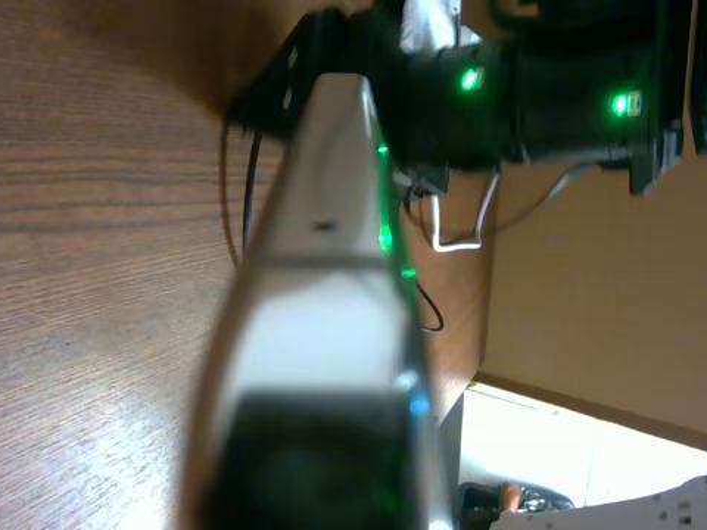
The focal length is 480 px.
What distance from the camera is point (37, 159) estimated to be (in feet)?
0.62

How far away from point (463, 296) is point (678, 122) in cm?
57.9

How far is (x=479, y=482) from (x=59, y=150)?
8.935ft

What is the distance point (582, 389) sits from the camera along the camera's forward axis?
873mm

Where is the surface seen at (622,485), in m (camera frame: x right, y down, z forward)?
(1.327, 1.088, 2.359)

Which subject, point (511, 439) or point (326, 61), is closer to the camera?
point (326, 61)

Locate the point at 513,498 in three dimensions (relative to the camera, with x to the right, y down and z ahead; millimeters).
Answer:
(776, 1135, 2319)

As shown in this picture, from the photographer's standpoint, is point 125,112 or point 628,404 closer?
point 125,112

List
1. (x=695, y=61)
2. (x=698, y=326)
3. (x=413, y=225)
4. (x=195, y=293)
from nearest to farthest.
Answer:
(x=695, y=61) < (x=195, y=293) < (x=413, y=225) < (x=698, y=326)

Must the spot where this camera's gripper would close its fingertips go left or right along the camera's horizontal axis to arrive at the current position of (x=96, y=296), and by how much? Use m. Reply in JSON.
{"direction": "left", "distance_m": 0.117}

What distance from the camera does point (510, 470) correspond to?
2.62 meters

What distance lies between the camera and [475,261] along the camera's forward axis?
31.29 inches

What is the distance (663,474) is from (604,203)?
209.1cm

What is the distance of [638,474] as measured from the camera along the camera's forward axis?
2316mm

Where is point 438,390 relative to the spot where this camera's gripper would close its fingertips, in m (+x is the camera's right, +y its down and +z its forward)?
(0.129, 0.154, 0.621)

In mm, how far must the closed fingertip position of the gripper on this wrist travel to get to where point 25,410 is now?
172

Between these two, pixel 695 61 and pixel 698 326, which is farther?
pixel 698 326

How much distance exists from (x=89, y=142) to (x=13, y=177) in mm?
35

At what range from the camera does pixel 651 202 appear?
0.76 m

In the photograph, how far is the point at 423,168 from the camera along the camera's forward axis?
0.813 ft

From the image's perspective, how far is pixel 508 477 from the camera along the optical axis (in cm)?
260.3

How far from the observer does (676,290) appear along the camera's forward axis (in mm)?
765

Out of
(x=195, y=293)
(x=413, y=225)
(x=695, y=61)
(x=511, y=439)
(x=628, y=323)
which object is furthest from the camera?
(x=511, y=439)

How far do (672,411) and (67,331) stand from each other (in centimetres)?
91.2

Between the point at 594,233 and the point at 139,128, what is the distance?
0.78 meters

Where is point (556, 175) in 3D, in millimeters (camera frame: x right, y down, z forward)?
(350, -154, 831)

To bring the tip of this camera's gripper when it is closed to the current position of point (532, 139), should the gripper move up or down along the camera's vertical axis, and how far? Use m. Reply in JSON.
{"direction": "up", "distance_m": 0.089}
